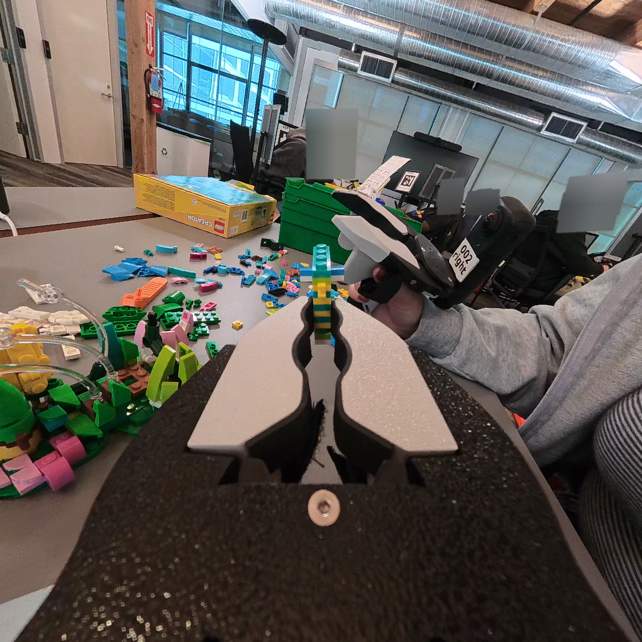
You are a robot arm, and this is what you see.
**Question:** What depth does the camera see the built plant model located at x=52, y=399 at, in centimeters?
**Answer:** ~13.8 cm

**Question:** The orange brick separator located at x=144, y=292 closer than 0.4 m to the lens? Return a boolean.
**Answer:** True

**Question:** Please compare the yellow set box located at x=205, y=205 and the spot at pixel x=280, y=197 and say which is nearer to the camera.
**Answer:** The yellow set box located at x=205, y=205

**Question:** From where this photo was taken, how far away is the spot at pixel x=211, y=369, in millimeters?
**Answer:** ~85 mm

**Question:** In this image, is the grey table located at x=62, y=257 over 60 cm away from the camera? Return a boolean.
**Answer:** False

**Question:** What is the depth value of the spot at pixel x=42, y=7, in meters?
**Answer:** ~2.801 m

